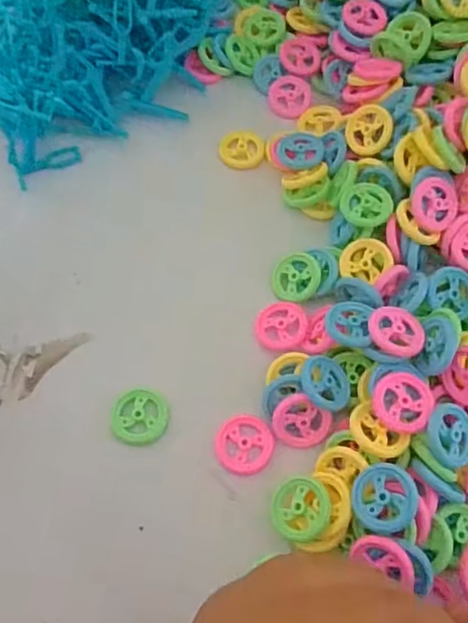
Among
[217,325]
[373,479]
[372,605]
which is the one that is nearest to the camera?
[372,605]

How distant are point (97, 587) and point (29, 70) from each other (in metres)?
0.310

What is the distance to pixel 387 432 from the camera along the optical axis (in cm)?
27.3

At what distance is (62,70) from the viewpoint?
383mm

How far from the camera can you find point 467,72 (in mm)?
343

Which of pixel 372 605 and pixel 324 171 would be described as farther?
pixel 324 171

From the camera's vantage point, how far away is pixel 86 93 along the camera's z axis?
0.380 meters

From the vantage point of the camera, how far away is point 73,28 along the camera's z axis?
0.379 m

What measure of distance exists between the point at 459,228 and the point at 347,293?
7.4cm

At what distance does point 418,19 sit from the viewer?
362mm

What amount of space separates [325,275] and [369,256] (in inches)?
1.05

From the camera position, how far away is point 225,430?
0.981ft

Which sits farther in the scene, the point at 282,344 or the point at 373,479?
the point at 282,344

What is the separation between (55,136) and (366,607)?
1.065 feet

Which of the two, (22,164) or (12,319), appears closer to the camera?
(12,319)

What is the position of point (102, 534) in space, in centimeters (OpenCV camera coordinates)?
(-7.1, 12.1, 31.9)

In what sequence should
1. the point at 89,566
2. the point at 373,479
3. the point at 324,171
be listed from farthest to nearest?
the point at 324,171 > the point at 89,566 > the point at 373,479

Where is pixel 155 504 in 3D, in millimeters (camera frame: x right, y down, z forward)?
(-45, 110, 333)

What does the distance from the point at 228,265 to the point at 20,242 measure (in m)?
0.150

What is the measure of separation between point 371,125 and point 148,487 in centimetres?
25.3

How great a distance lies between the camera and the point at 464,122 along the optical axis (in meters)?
0.320

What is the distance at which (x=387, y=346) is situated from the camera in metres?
0.281

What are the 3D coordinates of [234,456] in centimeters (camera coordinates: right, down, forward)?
(0.0, 7.3, 29.2)
